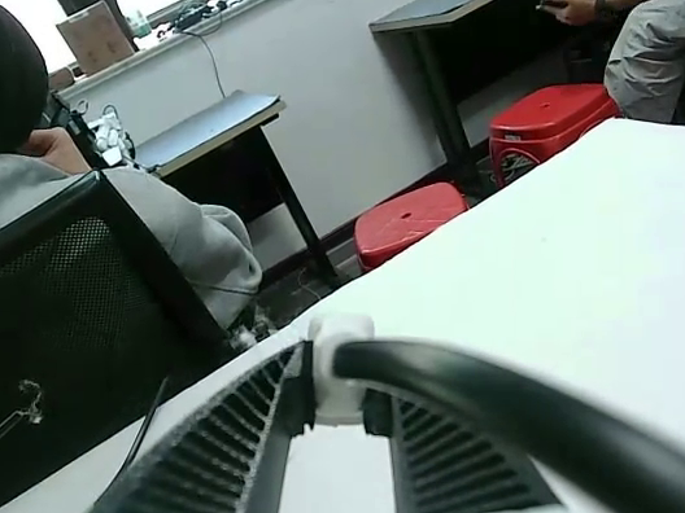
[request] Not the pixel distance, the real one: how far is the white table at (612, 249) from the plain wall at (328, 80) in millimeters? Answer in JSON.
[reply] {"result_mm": 1376}
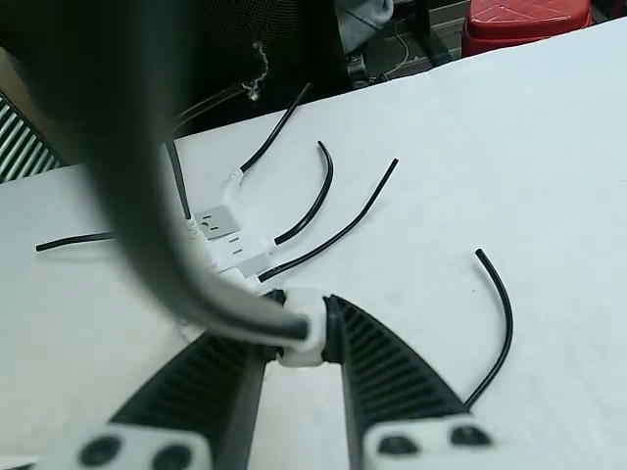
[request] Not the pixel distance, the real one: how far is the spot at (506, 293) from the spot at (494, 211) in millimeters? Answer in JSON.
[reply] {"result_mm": 61}
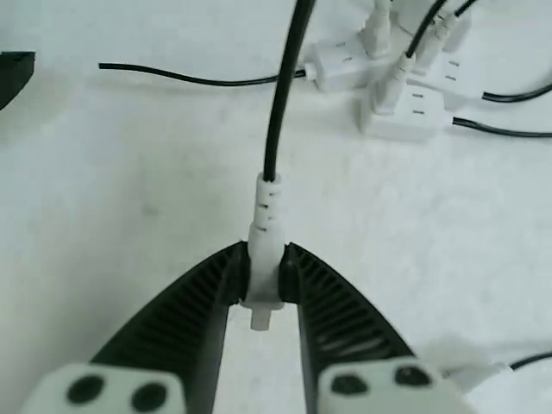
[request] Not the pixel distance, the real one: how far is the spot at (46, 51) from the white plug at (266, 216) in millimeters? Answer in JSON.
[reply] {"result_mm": 251}
